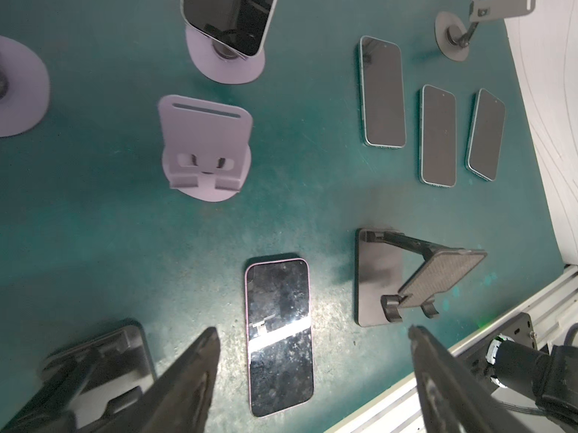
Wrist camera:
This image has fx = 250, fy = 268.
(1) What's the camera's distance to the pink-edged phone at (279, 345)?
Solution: Depth: 274 mm.
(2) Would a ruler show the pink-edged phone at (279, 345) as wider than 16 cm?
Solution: no
